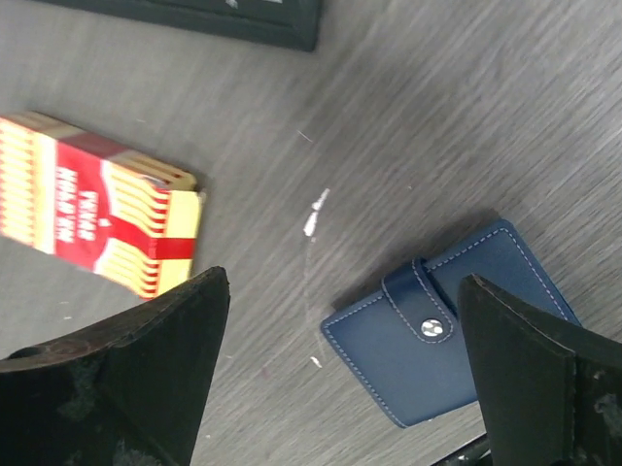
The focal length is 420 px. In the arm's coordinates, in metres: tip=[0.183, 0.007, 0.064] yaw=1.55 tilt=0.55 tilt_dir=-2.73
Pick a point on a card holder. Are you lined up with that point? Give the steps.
Card holder: at (393, 335)
Spot straight below the gripper: (373, 228)
Error right in the picture ≈ 0.014 m
Error up in the picture ≈ -0.047 m
Picture right, in the arm's axes = (cos(yaw), sin(yaw)) = (cos(1.55), sin(1.55)) = (0.021, 1.000)
Picture up, in the arm's axes = (-sin(yaw), cos(yaw)) = (-1.000, 0.021)
Move = error right × picture right + error up × picture up = 0.014 × (0.021, 1.000) + (-0.047) × (-1.000, 0.021) = (0.047, 0.013) m
Target = tip + move = (0.183, 0.007) + (0.047, 0.013) = (0.230, 0.020) m
Distance to move = √(0.047² + 0.013²) = 0.049 m
Lined up (within 0.02 m)? 0.049 ≥ 0.02, so no
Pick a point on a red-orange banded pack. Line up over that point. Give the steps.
Red-orange banded pack: at (98, 204)
Spot straight below the gripper: (373, 228)
Error right in the picture ≈ -0.128 m
Error up in the picture ≈ 0.009 m
Picture right, in the arm's axes = (cos(yaw), sin(yaw)) = (cos(1.55), sin(1.55)) = (0.021, 1.000)
Picture up, in the arm's axes = (-sin(yaw), cos(yaw)) = (-1.000, 0.021)
Move = error right × picture right + error up × picture up = -0.128 × (0.021, 1.000) + 0.009 × (-1.000, 0.021) = (-0.012, -0.128) m
Target = tip + move = (0.183, 0.007) + (-0.012, -0.128) = (0.171, -0.121) m
Distance to move = √((-0.012)² + (-0.128)²) = 0.129 m
Lined up before moving (within 0.02 m)? 0.129 ≥ 0.02, so no
